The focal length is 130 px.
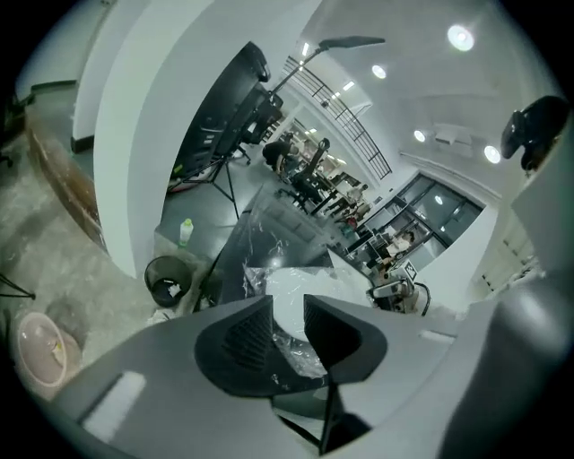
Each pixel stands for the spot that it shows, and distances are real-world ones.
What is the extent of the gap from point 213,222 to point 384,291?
3.380ft

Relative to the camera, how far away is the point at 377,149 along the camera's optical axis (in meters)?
4.846

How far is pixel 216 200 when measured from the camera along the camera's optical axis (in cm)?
107.5

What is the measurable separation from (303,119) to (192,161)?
554.2cm

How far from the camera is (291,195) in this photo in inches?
92.68

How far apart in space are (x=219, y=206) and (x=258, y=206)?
907 mm

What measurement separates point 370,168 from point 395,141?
180.1 cm

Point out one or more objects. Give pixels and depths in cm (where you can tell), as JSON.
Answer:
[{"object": "black waste bin", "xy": [169, 280], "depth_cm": 59.2}, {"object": "white footwear", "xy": [300, 288]}]

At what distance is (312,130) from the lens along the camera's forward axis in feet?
15.401

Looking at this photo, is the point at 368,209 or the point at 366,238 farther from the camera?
the point at 368,209

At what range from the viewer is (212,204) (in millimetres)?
1008

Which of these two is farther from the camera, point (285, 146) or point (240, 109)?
point (285, 146)

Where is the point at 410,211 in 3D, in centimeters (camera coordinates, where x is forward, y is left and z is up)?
(429.3, -498.8, 76.0)

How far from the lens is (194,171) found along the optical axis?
857 millimetres

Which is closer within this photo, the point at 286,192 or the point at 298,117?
the point at 286,192

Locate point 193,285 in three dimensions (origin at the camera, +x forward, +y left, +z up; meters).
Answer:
(0.671, 0.542, -0.326)

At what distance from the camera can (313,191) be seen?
2.137 meters

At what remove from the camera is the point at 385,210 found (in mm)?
5423
